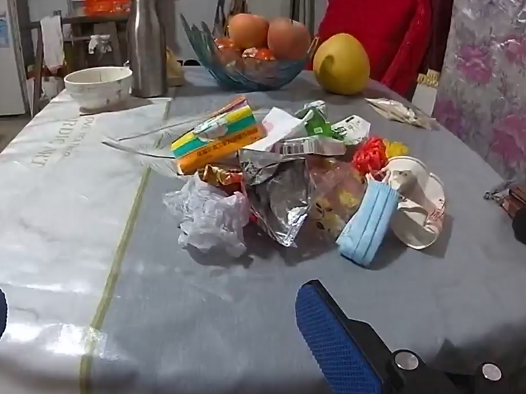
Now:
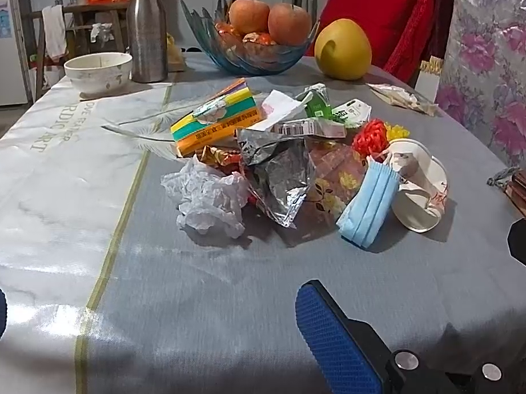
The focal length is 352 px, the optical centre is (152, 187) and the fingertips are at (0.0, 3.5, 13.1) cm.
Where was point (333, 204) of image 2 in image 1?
[333, 223]
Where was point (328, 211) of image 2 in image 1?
[328, 230]
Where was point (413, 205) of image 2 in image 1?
[411, 222]
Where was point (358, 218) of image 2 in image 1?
[358, 236]
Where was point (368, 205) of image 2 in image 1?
[368, 223]
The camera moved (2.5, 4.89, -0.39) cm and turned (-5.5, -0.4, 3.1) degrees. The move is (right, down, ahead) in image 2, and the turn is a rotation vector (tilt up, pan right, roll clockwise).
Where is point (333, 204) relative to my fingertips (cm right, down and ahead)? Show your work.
Same point in image 1: (333, 223)
Lens distortion: too large to triangulate
Estimated depth ≈ 27.8 cm
Right of the camera ≈ 15.9 cm
Down from the camera ≈ 1.5 cm
From the fingertips = (right, down, depth) - fingertips = (15.9, 1.5, 27.8) - (0.0, 3.5, 13.1) = (15.9, -2.0, 14.7) cm
Would the fingertips close on that exact spot? no
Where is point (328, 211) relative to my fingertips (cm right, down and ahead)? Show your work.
Same point in image 1: (328, 230)
Lens distortion: too large to triangulate
Estimated depth ≈ 27.7 cm
Right of the camera ≈ 15.3 cm
Down from the camera ≈ 2.1 cm
From the fingertips = (right, down, depth) - fingertips = (15.3, 2.1, 27.7) - (0.0, 3.5, 13.1) = (15.3, -1.4, 14.6) cm
Would the fingertips close on that exact spot? no
